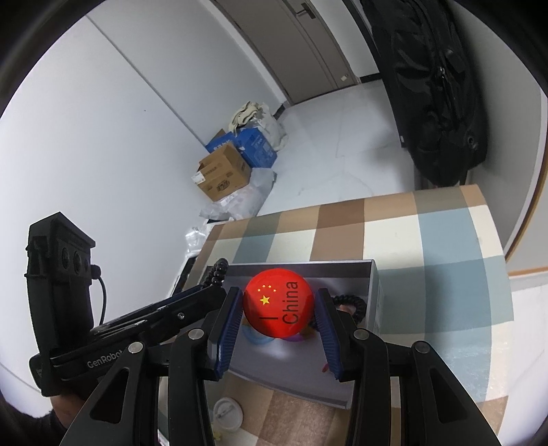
Operator: Camera-to-point at column 281, row 83 range (cm)?
Robot: 192.5
Operator: Which has the larger distance to the camera, the white round badge near column 228, row 413 or the round red badge near column 277, row 305?
Robot: white round badge
Operator: I need the actual distance from the white round badge near column 228, row 413 to the round red badge near column 277, row 305, not the on-screen one. Answer in cm.
Robot: 16.8
Operator: Compute the depth of the point at column 413, row 300 in camera coordinates. Answer in cm.
Robot: 14.9
Operator: Estimate the real-world distance between the point at column 177, row 96 and the point at column 413, row 300. Answer in cm.
Robot: 153.0
Operator: Range to the point at column 189, row 200 (cm)?
Robot: 112.7
